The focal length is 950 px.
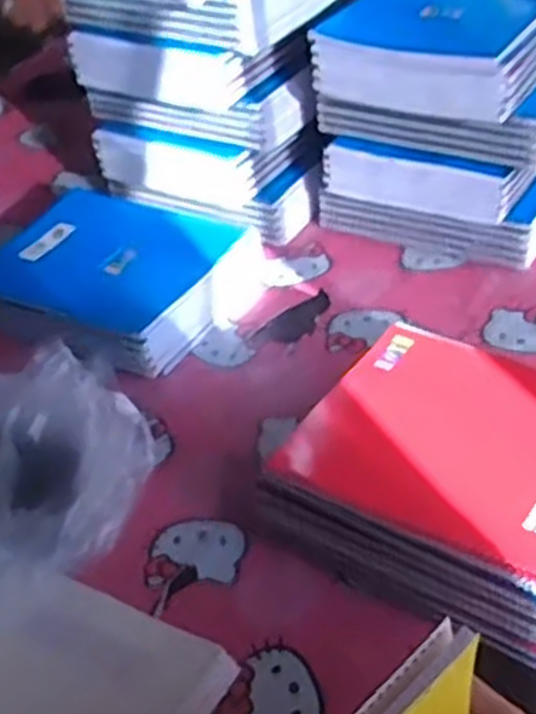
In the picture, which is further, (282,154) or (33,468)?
(282,154)

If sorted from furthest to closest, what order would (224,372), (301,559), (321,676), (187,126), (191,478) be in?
(187,126) > (224,372) > (191,478) > (301,559) > (321,676)

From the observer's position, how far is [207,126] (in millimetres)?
1088

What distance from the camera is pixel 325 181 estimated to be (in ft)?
3.636

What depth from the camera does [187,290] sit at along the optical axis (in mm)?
1025

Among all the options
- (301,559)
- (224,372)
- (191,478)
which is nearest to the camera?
(301,559)

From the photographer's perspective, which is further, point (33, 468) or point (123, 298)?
point (123, 298)

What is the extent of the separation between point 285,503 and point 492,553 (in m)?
0.177

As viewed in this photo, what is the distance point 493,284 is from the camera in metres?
1.014

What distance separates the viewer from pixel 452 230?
1048mm

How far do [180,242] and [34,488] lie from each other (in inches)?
15.94

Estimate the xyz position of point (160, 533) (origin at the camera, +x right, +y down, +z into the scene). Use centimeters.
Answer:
(-9.2, 15.1, 80.2)

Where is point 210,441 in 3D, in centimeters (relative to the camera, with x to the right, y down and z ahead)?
(-5.4, 8.0, 89.3)

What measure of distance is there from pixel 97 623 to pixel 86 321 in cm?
38.8

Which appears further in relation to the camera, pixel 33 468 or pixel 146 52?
pixel 146 52

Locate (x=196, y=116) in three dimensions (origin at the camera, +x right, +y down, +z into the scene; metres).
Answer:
(-0.079, -0.267, 1.086)

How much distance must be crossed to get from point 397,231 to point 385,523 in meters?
0.498

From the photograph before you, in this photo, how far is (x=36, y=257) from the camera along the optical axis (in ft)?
3.539

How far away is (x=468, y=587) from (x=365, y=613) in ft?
0.313

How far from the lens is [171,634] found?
2.244 ft

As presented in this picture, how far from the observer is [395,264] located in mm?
1095

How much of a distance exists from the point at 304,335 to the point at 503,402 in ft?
0.973

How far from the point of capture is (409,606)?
0.711 meters
